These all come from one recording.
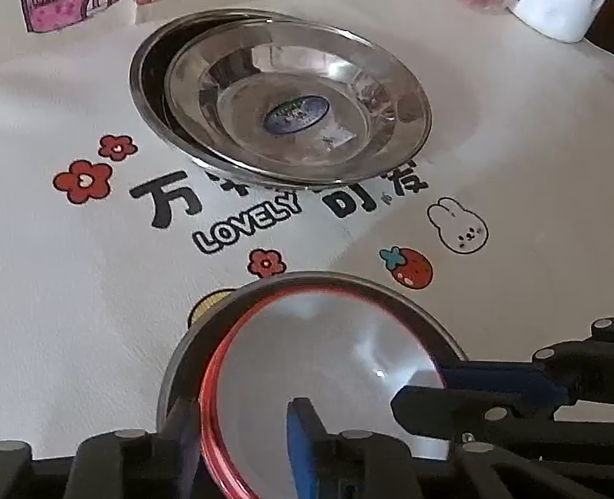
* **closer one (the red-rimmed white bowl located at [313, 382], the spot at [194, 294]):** the red-rimmed white bowl located at [313, 382]
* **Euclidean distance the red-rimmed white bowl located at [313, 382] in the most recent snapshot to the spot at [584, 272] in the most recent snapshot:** 249 mm
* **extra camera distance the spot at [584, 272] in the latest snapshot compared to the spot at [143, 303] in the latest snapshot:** 97 mm
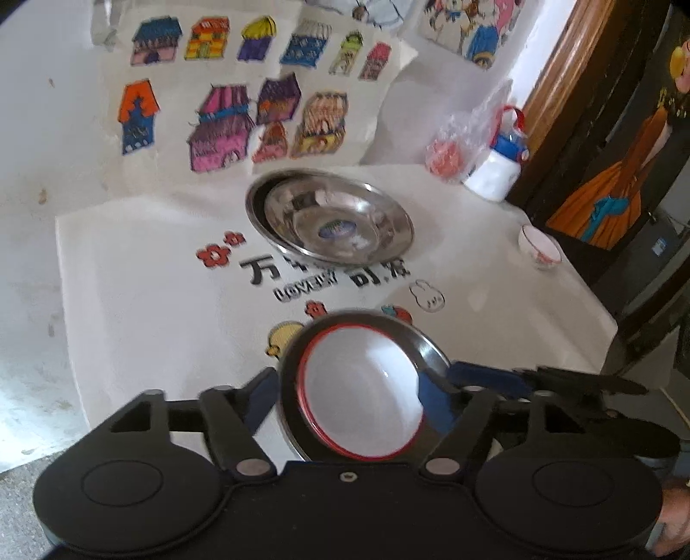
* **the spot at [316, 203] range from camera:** 361 mm
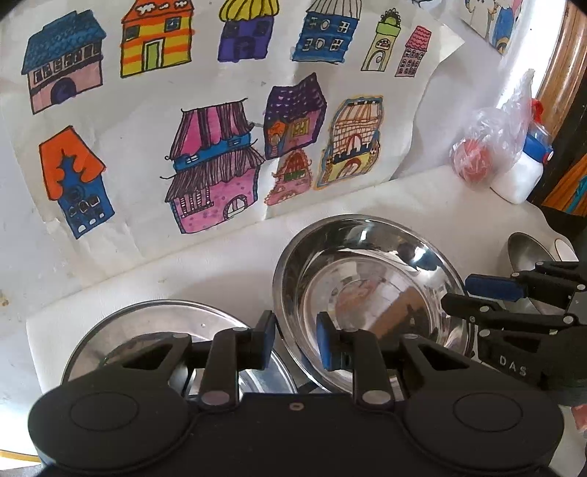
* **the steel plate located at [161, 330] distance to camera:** 168 mm
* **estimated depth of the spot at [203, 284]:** 208 mm
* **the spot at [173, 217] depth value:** 199 mm
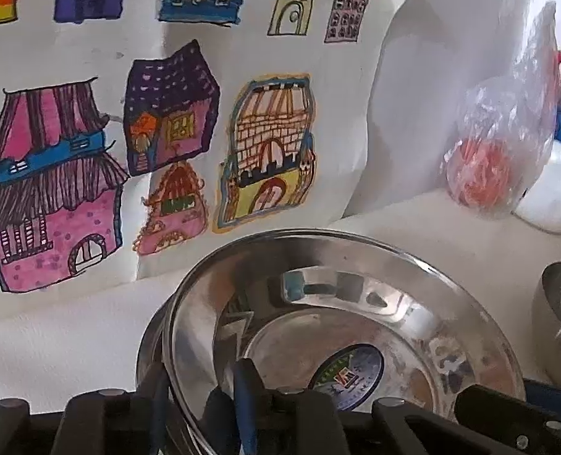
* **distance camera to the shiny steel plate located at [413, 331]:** 213 mm
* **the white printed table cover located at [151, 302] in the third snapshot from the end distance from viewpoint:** 228 mm
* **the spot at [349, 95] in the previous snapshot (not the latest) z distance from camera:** 208 mm
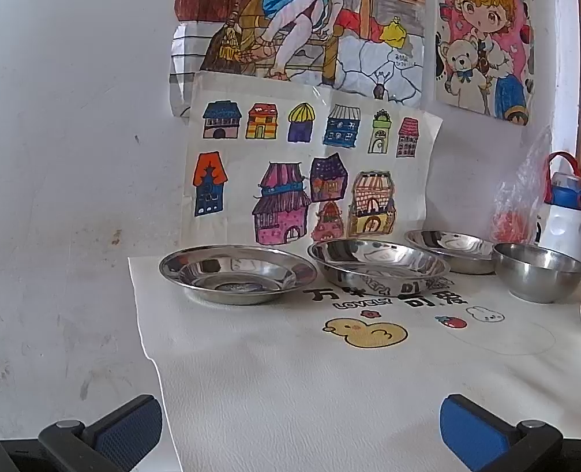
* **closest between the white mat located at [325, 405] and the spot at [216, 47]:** the white mat located at [325, 405]
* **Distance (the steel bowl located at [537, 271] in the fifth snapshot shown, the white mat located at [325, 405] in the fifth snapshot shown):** 331 mm
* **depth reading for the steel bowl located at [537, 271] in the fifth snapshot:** 439 mm
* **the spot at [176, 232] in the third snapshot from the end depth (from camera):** 212 mm
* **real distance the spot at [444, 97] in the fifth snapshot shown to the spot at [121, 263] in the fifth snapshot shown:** 547 mm
